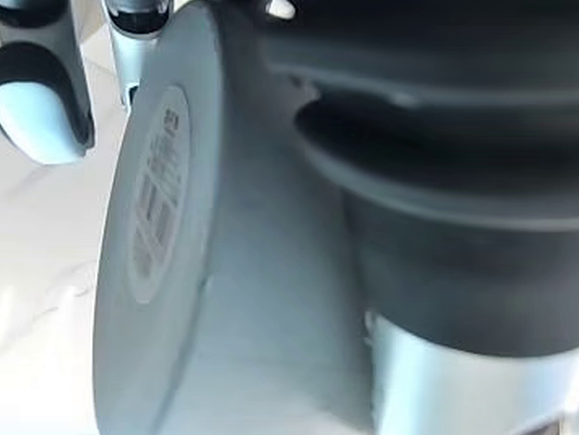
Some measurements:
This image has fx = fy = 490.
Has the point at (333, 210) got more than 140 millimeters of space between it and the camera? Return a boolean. False
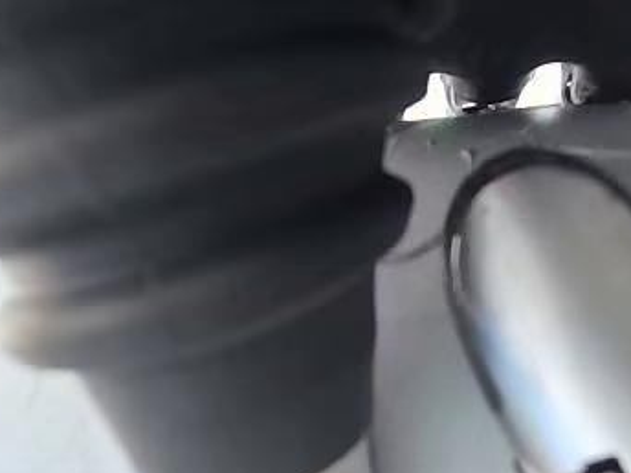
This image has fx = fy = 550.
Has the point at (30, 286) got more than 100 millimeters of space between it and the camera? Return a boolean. False
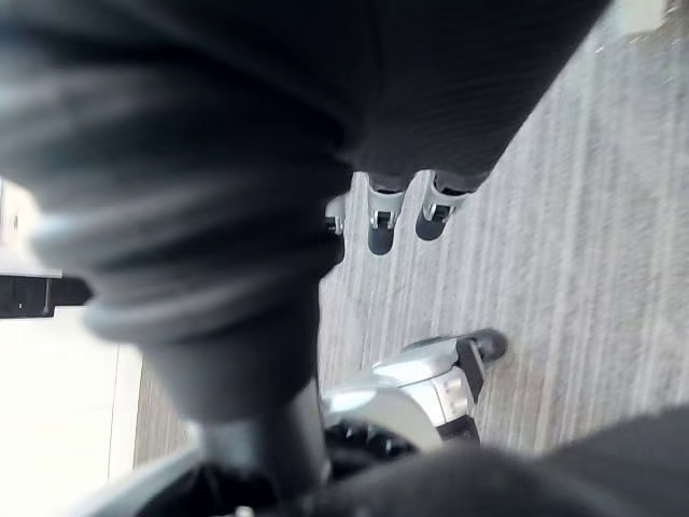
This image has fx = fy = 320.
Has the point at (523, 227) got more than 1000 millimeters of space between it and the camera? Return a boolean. False
